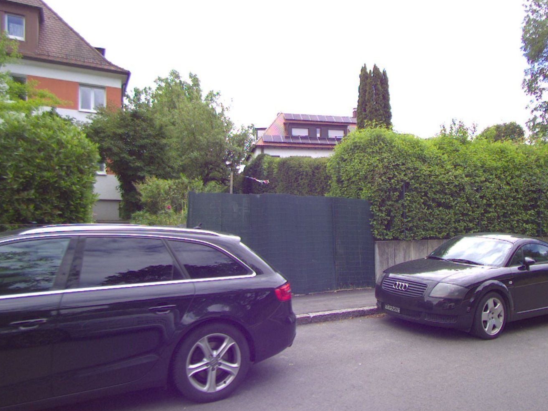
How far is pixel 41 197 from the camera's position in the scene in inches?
264

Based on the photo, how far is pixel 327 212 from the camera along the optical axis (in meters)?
8.14

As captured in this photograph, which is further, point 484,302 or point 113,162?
point 113,162

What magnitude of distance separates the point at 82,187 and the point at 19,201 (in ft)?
3.16

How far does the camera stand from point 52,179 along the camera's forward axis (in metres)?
6.69

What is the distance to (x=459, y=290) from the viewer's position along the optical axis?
5.03 m

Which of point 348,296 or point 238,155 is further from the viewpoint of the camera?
point 238,155

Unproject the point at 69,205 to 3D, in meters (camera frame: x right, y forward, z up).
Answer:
(-3.34, 6.92, -0.01)

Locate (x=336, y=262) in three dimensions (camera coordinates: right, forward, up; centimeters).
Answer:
(126, 814, -110)

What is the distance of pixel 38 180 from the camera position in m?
6.59

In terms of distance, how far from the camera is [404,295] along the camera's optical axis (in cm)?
550

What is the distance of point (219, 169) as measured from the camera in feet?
66.8

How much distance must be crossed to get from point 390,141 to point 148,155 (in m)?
10.2

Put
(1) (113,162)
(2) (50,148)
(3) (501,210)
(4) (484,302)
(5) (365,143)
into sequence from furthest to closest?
(1) (113,162) > (3) (501,210) > (5) (365,143) > (2) (50,148) > (4) (484,302)

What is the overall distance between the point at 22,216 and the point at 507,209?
10882mm

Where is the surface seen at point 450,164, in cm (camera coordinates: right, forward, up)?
(451, 1025, 100)

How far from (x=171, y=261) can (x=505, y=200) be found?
9985 millimetres

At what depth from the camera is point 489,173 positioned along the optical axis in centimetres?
1039

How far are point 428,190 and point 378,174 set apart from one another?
4.65 feet

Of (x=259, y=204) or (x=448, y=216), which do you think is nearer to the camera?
(x=259, y=204)

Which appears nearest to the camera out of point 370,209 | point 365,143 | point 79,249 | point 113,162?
point 79,249

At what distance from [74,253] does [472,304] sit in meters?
4.60

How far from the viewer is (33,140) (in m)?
6.81
